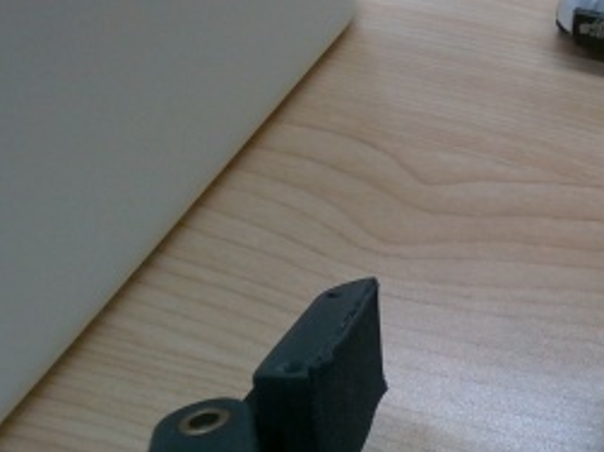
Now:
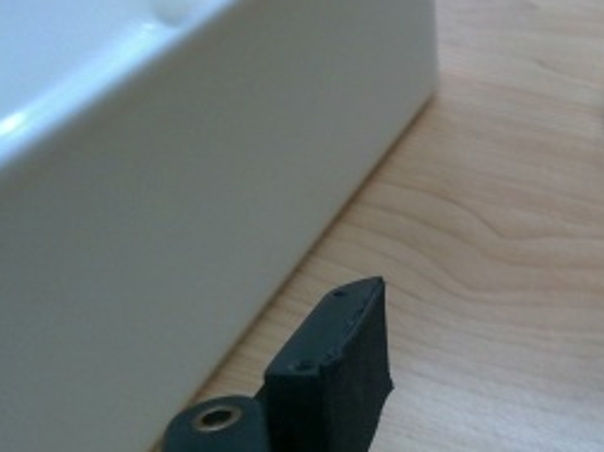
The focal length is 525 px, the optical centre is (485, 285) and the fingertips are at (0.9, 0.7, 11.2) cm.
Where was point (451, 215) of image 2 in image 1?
[365, 158]
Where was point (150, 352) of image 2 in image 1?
out of view
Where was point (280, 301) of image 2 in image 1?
[158, 261]
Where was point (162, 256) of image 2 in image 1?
out of view
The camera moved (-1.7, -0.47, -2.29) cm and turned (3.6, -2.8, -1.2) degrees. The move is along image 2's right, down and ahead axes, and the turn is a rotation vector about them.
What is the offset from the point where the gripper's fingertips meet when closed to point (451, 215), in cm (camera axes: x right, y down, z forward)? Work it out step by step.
Same point in image 1: (365, 158)
Lens distortion: small
With the camera's turn undone = (365, 158) rotated by (-3.6, 2.8, 1.2) degrees = (395, 191)
Disparity in x = 395 - 451 = -56 px
Pixels from centre = 395 - 485 = -90 px
Depth = (focal length * move right - pixels from centre * move ahead) / disparity = (525 * (-1.7) - (-90) * (-2.29)) / (-56) = (-892.5 - 206.1) / (-56) = -1098.6 / (-56) = 19.6 cm
Right of the camera = (x - centre x) * depth / focal length = (451 - 485) * 19.6 / 525 = -1.3 cm
Down from the camera = (y - centre y) * depth / focal length = (215 - 285) * 19.6 / 525 = -2.6 cm
From the fingertips = (right, down, depth) - fingertips = (-1.3, -2.6, 19.6) - (0.9, 0.7, 11.2) = (-2.2, -3.3, 8.4) cm
Between the fingers? no
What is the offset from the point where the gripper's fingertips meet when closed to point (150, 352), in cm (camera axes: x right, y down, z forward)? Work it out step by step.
Same point in image 1: out of view, so can't triangulate
Depth ≈ 13.4 cm
Right of the camera = (x - centre x) * depth / focal length = (150 - 485) * 13.4 / 525 = -8.6 cm
Down from the camera = (y - centre y) * depth / focal length = (352 - 285) * 13.4 / 525 = 1.7 cm
From the fingertips = (right, down, depth) - fingertips = (-8.6, 1.7, 13.4) - (0.9, 0.7, 11.2) = (-9.5, 1.0, 2.2) cm
Between the fingers? no
